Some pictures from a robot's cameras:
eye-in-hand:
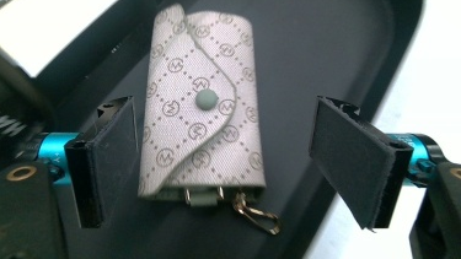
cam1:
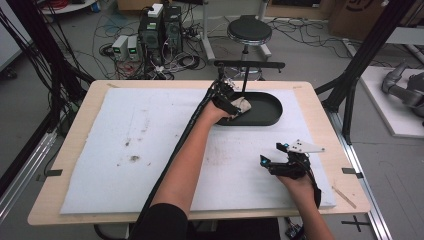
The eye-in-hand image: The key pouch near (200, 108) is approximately 5.6 cm in width.
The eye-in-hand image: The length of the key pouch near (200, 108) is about 10.4 cm.
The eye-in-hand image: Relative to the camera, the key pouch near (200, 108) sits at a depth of 12.3 cm.
